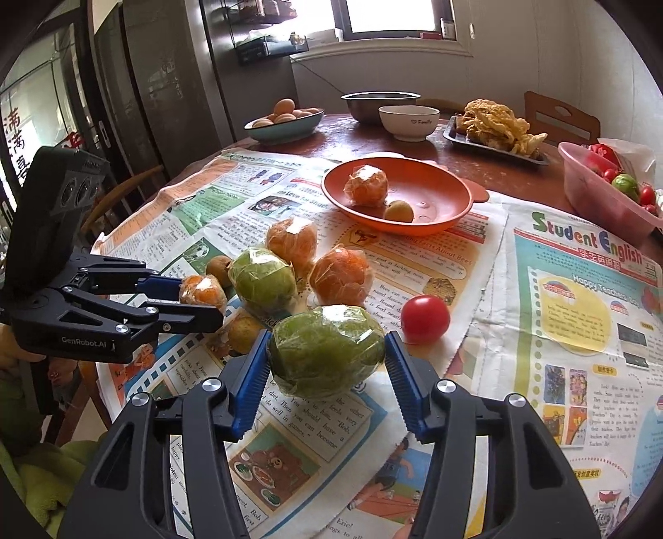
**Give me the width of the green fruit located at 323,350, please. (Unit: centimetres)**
5.1 centimetres

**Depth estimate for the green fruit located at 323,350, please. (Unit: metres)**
0.096 metres

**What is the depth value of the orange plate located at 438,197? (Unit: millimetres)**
238 millimetres

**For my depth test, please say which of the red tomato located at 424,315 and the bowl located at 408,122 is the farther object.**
the bowl

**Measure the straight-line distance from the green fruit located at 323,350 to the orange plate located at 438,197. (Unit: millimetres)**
213 millimetres

